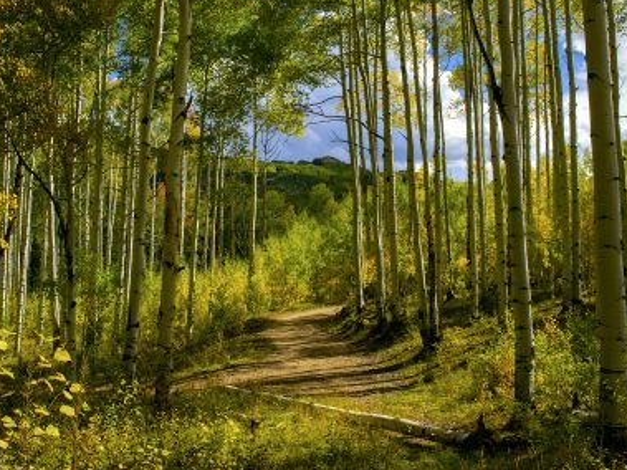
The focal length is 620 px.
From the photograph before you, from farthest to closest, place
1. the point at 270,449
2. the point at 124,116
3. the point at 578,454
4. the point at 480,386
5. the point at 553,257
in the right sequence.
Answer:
the point at 124,116
the point at 553,257
the point at 480,386
the point at 270,449
the point at 578,454

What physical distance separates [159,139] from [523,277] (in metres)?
22.6

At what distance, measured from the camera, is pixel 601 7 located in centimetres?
569

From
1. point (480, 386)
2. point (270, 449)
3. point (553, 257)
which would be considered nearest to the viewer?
point (270, 449)

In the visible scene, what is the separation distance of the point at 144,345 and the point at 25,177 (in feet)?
21.5

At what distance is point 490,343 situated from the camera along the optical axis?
11362 millimetres

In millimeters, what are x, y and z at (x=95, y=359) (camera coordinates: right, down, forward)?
(-5212, 2978, 14460)

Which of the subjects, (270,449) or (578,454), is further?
(270,449)

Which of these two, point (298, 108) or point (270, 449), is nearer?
point (270, 449)

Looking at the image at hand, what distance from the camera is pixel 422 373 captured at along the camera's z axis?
11.0m

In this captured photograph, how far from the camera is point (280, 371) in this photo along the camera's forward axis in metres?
12.7

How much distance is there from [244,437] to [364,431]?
1.50m

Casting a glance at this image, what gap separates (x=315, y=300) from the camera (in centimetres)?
2940

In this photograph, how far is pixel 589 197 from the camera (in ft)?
61.2

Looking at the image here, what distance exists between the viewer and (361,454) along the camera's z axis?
6.70 m

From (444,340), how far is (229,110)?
919cm

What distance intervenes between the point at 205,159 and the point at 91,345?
29.7 feet

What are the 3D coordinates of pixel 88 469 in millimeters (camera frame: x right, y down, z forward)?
(-1955, 2029, 5298)

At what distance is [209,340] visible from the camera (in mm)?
18649

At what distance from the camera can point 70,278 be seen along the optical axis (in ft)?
32.8

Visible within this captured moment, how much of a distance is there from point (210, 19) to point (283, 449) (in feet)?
38.9

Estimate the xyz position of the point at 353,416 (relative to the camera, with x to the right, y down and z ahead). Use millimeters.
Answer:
(495, 2349, 8249)

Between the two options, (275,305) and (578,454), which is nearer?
(578,454)
